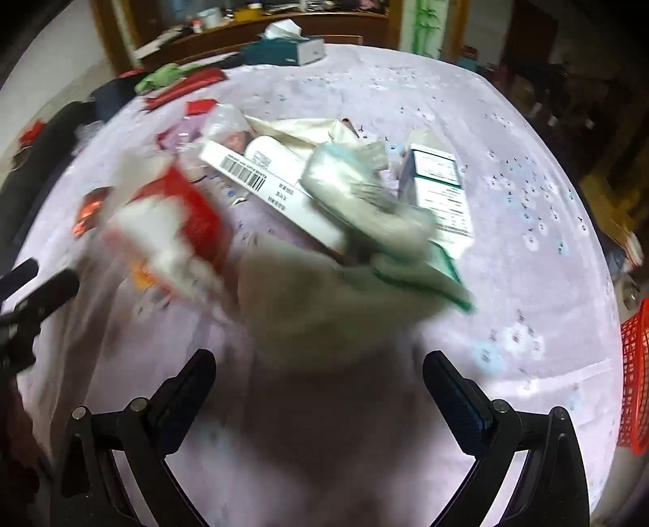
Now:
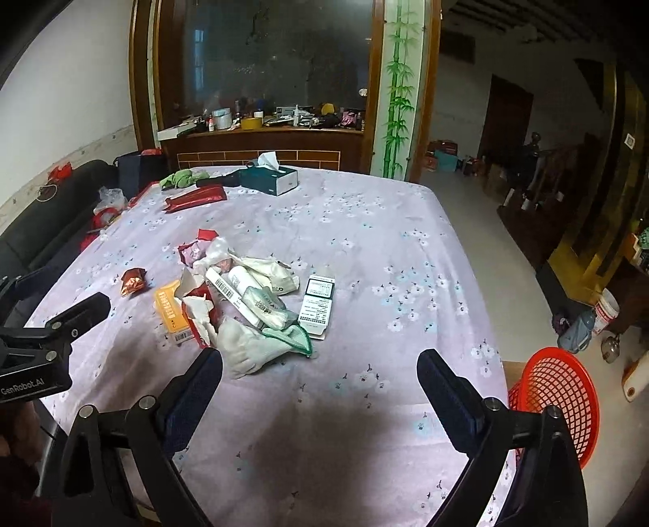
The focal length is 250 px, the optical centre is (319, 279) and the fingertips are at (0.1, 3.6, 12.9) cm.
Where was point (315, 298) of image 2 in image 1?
[437, 186]
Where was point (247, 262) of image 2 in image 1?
[282, 125]
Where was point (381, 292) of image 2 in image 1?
[497, 186]
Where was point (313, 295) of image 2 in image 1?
[432, 178]
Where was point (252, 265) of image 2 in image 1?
[292, 130]
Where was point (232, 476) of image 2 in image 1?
out of view
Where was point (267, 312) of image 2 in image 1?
[387, 212]
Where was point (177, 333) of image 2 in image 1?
[153, 287]
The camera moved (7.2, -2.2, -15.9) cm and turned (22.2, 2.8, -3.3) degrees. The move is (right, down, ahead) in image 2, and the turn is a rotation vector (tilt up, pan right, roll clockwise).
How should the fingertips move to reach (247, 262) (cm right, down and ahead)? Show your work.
In image 1: (282, 125)
Lens distortion: large, but it mostly cancels out here
Without the rotation = (282, 125) rotated by (-22.2, -2.8, 3.3) degrees = (281, 235)
Shift in x = 281 - 247 = 34 px
Pixels from centre = 281 - 319 = -38 px
Depth = (focal length × move right - pixels from centre × move ahead) / shift = (250 × 7.2 - (-38) × (-15.9)) / 34 = (1800 - 604.2) / 34 = 1195.8 / 34 = 35.2 cm
Right of the camera ≈ -10.5 cm
Down from the camera ≈ -2.6 cm
From the fingertips = (right, down, depth) - fingertips = (-10.5, -2.6, 35.2) - (0.1, 3.6, 12.9) = (-10.6, -6.2, 22.3) cm
Is that point where the fingertips would close? no
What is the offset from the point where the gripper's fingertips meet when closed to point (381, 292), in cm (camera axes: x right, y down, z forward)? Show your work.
In image 1: (497, 186)
Lens distortion: too large to triangulate
Depth by eye ≈ 36.7 cm
Right of the camera ≈ 9.3 cm
Down from the camera ≈ 1.9 cm
From the fingertips = (right, down, depth) - fingertips = (9.3, 1.9, 36.7) - (0.1, 3.6, 12.9) = (9.2, -1.7, 23.8) cm
Is that point where the fingertips would close? no
